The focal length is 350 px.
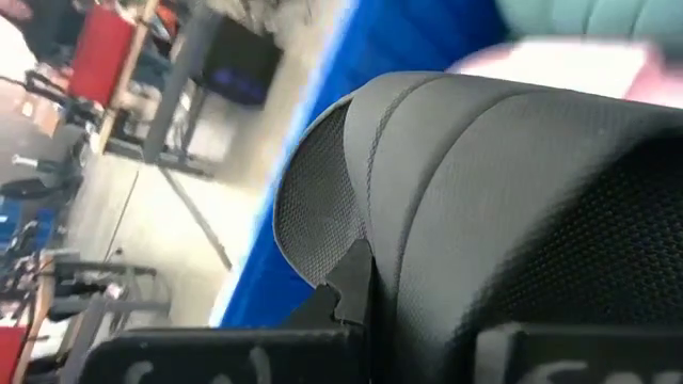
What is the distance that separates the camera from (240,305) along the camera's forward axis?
0.857 ft

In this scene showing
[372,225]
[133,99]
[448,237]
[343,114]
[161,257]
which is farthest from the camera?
[161,257]

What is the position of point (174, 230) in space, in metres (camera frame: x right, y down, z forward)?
(-1.562, 0.323, 3.161)

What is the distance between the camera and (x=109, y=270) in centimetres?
285.5

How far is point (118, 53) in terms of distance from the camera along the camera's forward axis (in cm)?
197.4

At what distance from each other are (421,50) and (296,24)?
2523 millimetres

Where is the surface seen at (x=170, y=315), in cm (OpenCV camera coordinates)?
(-142.6, 97.8, 280.7)

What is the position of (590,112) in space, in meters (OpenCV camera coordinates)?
(0.043, -0.015, 0.060)

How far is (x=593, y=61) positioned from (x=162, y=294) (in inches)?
131.73

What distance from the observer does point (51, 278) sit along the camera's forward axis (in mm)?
2449

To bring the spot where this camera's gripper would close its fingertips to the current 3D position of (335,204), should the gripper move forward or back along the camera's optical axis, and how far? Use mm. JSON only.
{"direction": "forward", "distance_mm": 30}

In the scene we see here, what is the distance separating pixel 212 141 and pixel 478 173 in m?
3.237

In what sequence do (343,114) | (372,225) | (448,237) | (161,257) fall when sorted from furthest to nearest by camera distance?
(161,257) → (343,114) → (372,225) → (448,237)

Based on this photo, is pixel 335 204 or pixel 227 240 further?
pixel 227 240

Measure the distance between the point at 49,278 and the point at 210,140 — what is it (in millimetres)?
1554

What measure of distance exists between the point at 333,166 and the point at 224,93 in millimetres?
2383

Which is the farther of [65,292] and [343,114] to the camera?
[65,292]

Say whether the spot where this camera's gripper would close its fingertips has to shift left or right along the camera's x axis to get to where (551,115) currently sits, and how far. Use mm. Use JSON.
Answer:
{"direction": "right", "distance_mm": 28}

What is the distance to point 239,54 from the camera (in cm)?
226.9

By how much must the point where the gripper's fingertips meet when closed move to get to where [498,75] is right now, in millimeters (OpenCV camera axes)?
(100, -105, 136)

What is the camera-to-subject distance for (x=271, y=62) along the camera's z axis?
2.445 meters

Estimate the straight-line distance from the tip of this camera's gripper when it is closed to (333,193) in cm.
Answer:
3.8

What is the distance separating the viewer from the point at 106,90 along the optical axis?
78.56 inches

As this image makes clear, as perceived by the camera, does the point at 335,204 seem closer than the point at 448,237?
No

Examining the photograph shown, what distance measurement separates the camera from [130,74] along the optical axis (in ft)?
6.701

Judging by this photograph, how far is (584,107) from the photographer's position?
0.063 meters

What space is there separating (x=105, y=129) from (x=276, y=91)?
1104 millimetres
